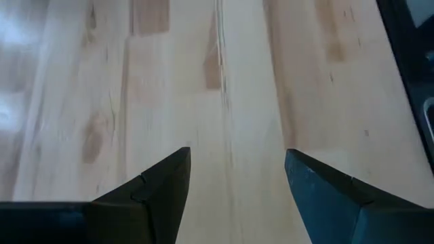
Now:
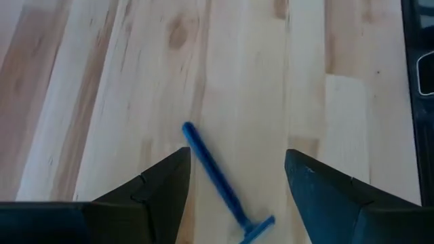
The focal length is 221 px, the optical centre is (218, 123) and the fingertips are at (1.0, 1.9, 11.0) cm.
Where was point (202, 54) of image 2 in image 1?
[120, 162]
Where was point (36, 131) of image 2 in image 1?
out of view
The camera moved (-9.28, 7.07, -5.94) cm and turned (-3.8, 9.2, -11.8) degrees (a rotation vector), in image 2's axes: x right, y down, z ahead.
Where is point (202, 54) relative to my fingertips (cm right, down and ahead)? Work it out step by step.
In image 1: (120, 162)
Lens distortion: small
Without the rotation = (120, 162) rotated by (3.8, -9.2, 11.8) degrees = (70, 124)
Disparity in x = 70 - 202 = -132 px
Pixels from centre = 70 - 218 = -148 px
Depth = (focal length · move right - pixels from centre · move ahead) / disparity = (221 · (-9.28) - (-148) · (-5.94)) / (-132) = (-2050.88 - 879.12) / (-132) = -2930 / (-132) = 22.2 cm
Right of the camera = (x - centre x) · depth / focal length = (202 - 218) · 22.2 / 221 = -1.6 cm
Down from the camera = (y - centre y) · depth / focal length = (54 - 123) · 22.2 / 221 = -6.9 cm
From the fingertips = (right, down, depth) - fingertips = (-1.6, -6.9, 22.2) - (1.0, 1.9, 11.0) = (-2.6, -8.8, 11.2) cm
Is that point where the fingertips would close? no
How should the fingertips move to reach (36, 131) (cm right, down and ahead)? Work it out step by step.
In image 1: out of view, so can't triangulate
Estimated depth ≈ 19.2 cm
Right of the camera ≈ -16.1 cm
Down from the camera ≈ 0.6 cm
From the fingertips = (right, down, depth) - fingertips = (-16.1, 0.6, 19.2) - (1.0, 1.9, 11.0) = (-17.1, -1.3, 8.2) cm
Is that point where the fingertips would close? no
